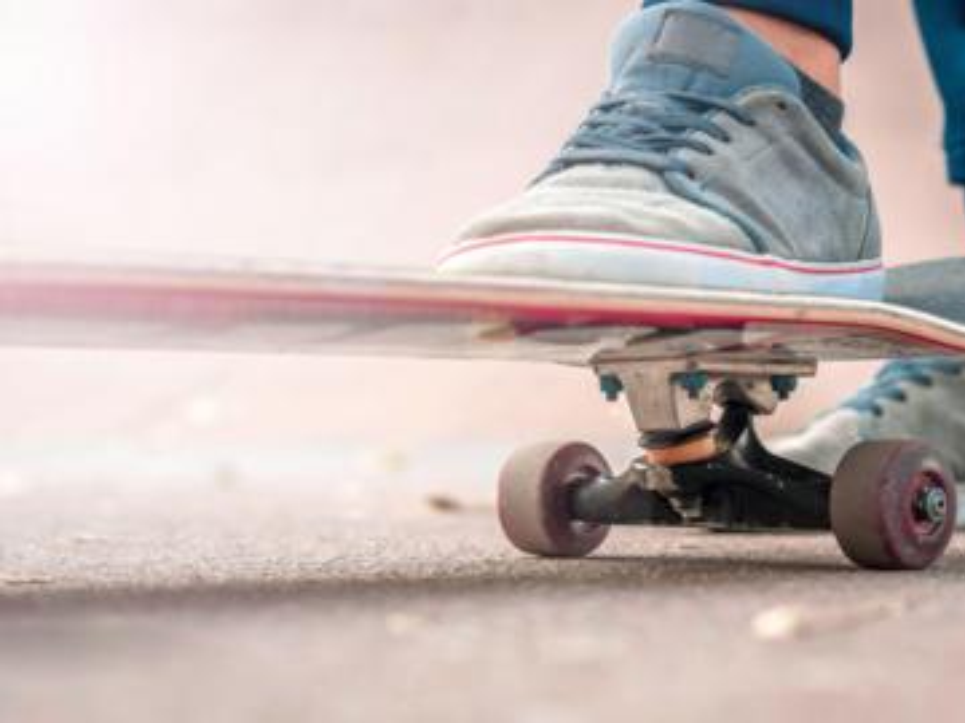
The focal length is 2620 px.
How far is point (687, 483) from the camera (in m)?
1.233
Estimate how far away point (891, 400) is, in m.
1.472
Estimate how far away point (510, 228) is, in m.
1.124
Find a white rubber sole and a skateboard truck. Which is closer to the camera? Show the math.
White rubber sole: pixel (658, 266), depth ≈ 111.6 cm
Skateboard truck: pixel (727, 469), depth ≈ 123.3 cm
Comparison: 111.6 < 123.3
Answer: white rubber sole
